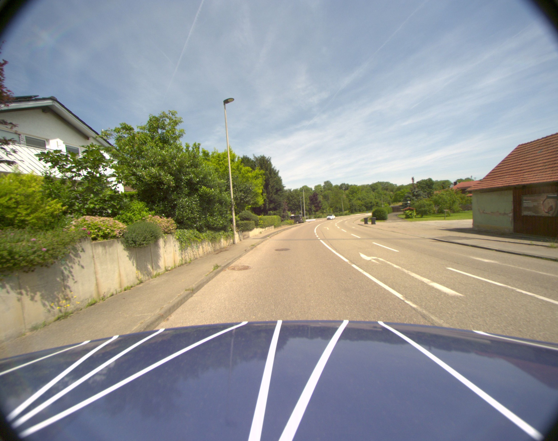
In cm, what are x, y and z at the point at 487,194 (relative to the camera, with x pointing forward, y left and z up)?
(1758, -1858, 255)

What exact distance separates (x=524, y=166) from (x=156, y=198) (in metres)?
25.8

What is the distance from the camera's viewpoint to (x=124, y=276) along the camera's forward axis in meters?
4.21

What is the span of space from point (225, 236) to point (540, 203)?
2059 cm

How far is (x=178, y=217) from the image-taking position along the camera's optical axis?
7.22 metres

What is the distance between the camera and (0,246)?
292 centimetres

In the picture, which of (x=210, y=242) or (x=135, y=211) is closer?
(x=135, y=211)

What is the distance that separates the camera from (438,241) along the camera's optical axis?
487 inches

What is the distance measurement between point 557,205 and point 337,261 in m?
15.6

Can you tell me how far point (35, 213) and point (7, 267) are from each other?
1.80m

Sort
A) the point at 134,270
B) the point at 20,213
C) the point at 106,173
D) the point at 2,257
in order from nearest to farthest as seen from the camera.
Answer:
1. the point at 2,257
2. the point at 20,213
3. the point at 134,270
4. the point at 106,173

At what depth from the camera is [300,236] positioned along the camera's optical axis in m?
18.3

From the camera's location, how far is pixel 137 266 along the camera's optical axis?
4577 millimetres

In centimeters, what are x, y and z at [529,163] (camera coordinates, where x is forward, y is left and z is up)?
(1555, -1983, 466)

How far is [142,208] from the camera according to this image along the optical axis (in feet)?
19.8

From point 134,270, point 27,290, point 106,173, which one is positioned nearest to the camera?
point 27,290

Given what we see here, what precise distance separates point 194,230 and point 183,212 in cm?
94

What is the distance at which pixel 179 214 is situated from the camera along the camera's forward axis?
655 centimetres

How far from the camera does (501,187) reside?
52.1ft

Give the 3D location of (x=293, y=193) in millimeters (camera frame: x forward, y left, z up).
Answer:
(78104, -5373, 11436)

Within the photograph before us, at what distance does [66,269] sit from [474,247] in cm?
1468

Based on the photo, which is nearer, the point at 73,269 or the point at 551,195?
the point at 73,269

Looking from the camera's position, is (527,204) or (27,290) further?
(527,204)
